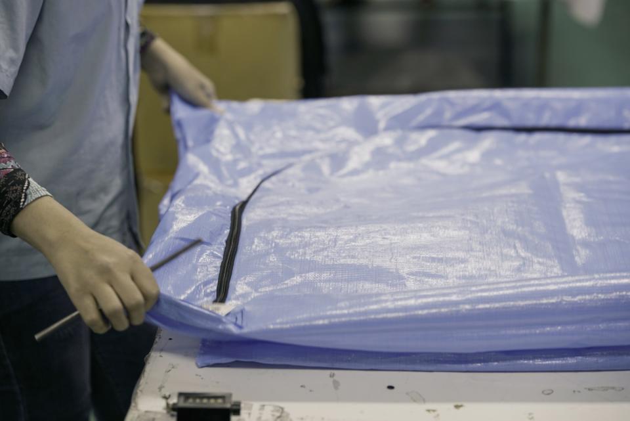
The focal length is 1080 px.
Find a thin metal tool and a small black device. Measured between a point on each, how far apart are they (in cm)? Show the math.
Thin metal tool: pixel (77, 314), depth ≈ 114.5 cm
Small black device: pixel (205, 406), depth ≈ 109.7 cm
Gap across the image ≈ 16.6 cm
Depth gap = 114.5 - 109.7 = 4.8 cm
Distance = √(gap across the image² + depth gap²) = √(16.6² + 4.8²) = 17.3 cm
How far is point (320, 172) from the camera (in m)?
1.564
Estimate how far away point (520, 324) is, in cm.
117.2
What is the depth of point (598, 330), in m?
1.172
